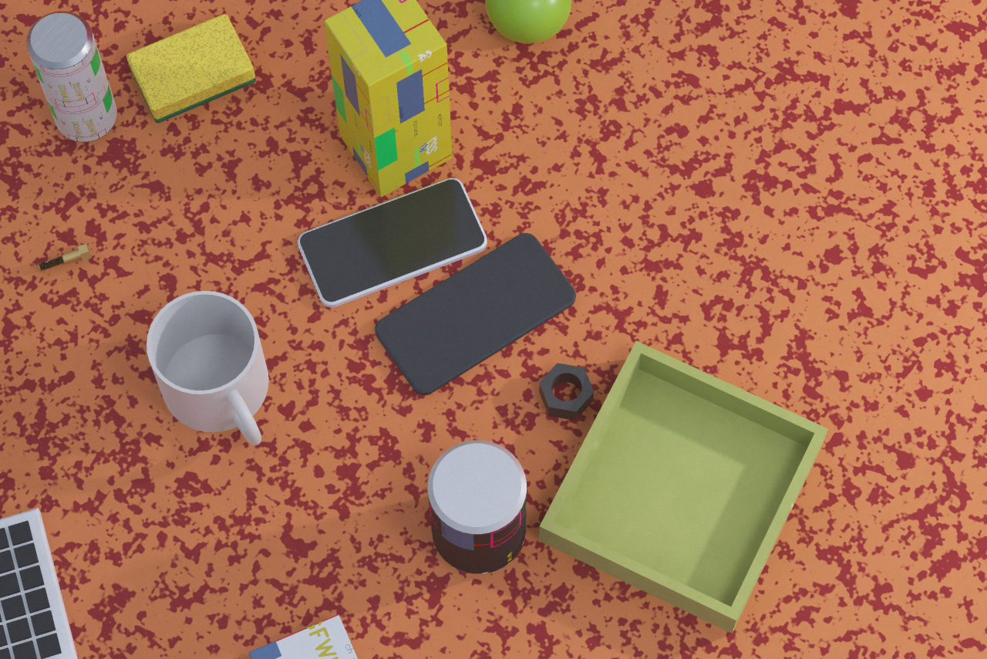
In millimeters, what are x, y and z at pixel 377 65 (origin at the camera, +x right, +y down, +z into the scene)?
(-89, -201, 1790)

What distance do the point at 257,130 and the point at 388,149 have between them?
0.493 feet

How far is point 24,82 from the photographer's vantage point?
2005 mm

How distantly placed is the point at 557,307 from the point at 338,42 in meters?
0.289

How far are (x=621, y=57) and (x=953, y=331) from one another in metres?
0.368

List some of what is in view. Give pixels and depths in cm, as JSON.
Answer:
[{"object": "mug", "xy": [209, 363], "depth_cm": 189.9}, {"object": "can", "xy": [477, 506], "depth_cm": 173.9}]

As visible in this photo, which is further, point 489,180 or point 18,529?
point 489,180

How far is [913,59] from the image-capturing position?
79.06 inches

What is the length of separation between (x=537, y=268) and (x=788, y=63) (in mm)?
292

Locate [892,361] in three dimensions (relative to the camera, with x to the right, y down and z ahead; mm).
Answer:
(324, 26, 1900)

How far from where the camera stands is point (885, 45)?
2014 millimetres

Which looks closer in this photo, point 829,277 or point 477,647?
point 477,647

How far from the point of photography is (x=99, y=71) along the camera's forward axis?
1907 mm

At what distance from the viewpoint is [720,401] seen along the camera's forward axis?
187.4cm

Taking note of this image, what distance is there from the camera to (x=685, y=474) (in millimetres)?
1861

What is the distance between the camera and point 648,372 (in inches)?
74.48

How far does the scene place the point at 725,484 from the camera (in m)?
1.857
